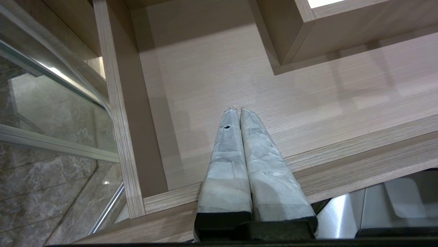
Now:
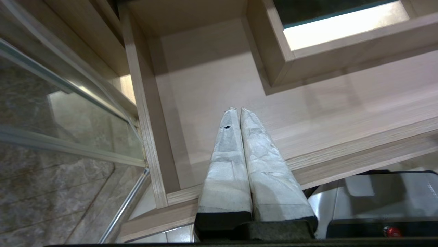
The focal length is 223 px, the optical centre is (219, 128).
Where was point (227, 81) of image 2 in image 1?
[226, 58]
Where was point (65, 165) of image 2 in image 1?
[40, 163]
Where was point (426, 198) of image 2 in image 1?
out of view
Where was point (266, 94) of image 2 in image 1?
[275, 73]
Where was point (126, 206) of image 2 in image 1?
[109, 210]
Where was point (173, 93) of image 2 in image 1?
[161, 72]
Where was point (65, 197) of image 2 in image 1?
[39, 200]
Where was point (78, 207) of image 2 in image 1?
[53, 212]
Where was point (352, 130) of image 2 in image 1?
[382, 116]
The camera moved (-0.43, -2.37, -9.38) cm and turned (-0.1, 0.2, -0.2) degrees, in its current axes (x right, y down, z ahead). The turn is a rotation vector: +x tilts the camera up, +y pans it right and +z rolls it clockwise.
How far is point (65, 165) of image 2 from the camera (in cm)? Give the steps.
Same point in image 1: (40, 163)
Lens distortion: small
Corrected for the turn = (40, 163) rotated by (0.1, -0.2, 0.2) degrees = (39, 162)
Disparity in x = 39 - 65 = -26 px
Pixels from centre = 39 - 219 = -180 px
Depth = (focal length * move right - pixels from centre * move ahead) / disparity = (223 * (-0.43) - (-180) * (-9.38)) / (-26) = (-95.89 - 1688.4) / (-26) = -1784.29 / (-26) = 68.6 cm
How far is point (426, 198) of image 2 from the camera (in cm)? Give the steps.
Same point in image 1: out of view, so can't triangulate
Depth by eye ≈ 46.2 cm
